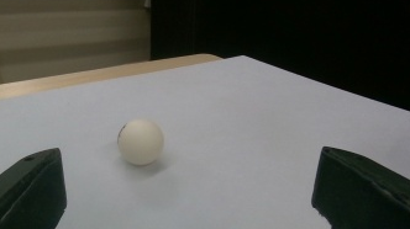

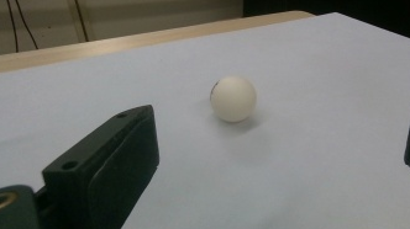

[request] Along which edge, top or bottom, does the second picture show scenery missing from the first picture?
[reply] bottom
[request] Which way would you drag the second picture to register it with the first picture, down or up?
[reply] down
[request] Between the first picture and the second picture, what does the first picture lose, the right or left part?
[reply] left
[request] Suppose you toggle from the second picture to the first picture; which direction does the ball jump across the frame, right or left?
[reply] left
